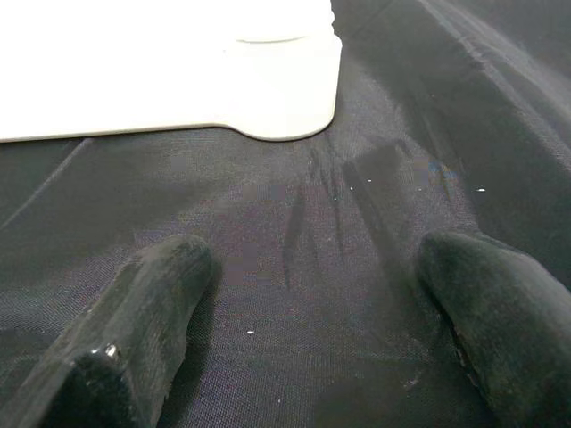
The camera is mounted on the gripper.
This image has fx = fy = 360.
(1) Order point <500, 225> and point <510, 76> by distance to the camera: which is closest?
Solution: Looking at point <500, 225> and point <510, 76>, what sits nearer the lens is point <500, 225>.
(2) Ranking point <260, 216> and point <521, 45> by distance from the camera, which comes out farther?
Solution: Between point <260, 216> and point <521, 45>, the one lying at greater depth is point <521, 45>.
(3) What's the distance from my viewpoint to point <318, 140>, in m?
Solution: Point <318, 140> is at a depth of 0.164m.
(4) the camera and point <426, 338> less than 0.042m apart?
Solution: Nope.
